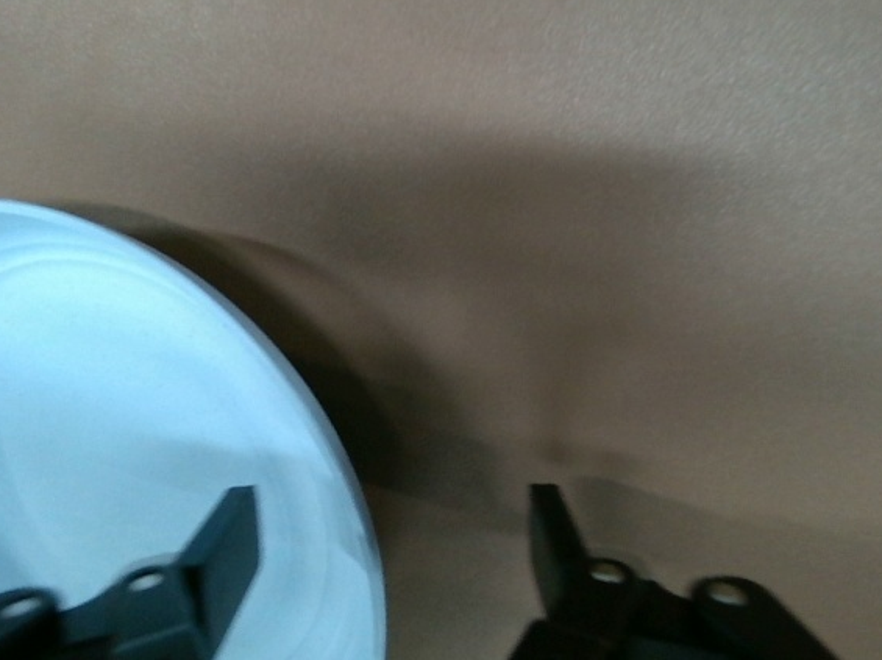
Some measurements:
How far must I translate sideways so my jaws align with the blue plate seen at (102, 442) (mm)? 96 mm to the left
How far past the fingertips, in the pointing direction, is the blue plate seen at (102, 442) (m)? 0.032 m
